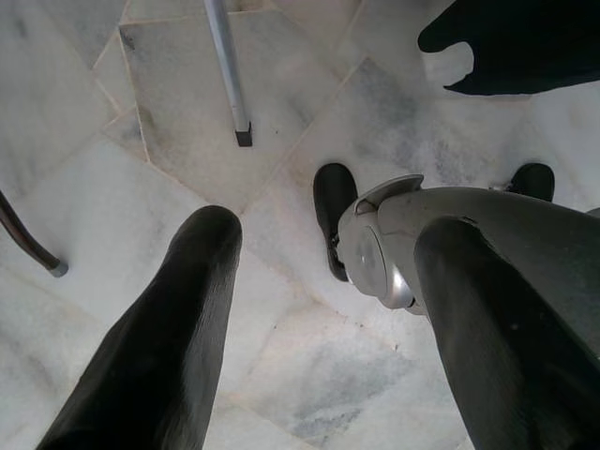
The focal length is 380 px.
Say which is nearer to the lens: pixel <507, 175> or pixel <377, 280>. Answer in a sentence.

In the comparison between pixel <507, 175> and pixel <377, 280>, the closer to the camera is pixel <377, 280>.

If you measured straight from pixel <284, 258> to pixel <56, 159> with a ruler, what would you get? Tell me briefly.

The distance of pixel <284, 258> from pixel <56, 159> is about 389 millimetres.

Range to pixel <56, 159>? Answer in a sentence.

The distance between the camera and pixel <56, 159> comes out to 586 millimetres.

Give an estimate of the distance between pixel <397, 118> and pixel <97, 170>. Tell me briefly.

The distance from pixel <397, 118> to pixel <97, 170> is 477 millimetres.

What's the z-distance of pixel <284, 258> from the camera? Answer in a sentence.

The distance between the camera and pixel <284, 258> comes out to 619 millimetres.

